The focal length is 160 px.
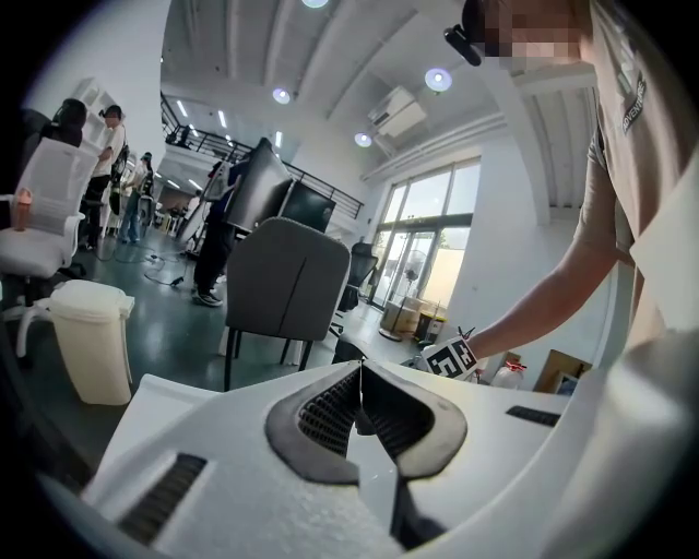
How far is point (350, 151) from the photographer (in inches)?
207.95

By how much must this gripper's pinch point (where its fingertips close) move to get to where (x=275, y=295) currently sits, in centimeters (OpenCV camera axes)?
(-25.7, -0.4, 39.4)

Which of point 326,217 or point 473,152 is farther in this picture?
point 473,152

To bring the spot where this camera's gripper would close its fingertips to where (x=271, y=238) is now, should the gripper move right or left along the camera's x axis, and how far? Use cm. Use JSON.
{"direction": "left", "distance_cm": 24.3}

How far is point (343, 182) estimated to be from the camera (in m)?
5.52

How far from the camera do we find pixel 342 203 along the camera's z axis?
564.6 cm

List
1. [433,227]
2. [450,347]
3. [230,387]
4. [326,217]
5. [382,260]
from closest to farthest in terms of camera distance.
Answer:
[450,347] < [230,387] < [326,217] < [433,227] < [382,260]

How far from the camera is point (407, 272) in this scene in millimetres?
2526

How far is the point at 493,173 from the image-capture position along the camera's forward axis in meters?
2.16

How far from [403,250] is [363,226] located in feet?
6.52

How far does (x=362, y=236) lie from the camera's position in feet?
17.78

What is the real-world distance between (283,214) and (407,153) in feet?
15.55

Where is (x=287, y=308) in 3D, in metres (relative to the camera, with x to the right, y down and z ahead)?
(-0.223, 0.098, 0.539)

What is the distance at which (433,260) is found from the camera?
333.7 centimetres

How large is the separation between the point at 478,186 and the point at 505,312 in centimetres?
232.8

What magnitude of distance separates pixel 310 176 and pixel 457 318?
19.231 feet

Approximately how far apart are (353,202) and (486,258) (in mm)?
4891

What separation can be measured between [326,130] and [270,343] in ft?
22.98

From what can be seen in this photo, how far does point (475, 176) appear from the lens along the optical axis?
9.129ft

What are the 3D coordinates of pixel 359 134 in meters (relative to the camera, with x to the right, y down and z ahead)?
(0.209, -4.386, 4.028)

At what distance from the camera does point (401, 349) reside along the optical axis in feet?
6.62

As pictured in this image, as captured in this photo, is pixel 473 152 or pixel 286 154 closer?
pixel 473 152

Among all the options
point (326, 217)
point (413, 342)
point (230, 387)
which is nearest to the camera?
point (230, 387)

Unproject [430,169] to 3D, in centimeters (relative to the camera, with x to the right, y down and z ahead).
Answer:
(223.7, -317.4, 396.9)

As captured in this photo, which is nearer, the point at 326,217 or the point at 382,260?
the point at 326,217

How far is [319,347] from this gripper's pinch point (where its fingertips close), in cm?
142.2

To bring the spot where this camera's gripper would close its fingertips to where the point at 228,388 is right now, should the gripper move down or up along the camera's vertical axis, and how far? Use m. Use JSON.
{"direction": "down", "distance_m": 0.425}
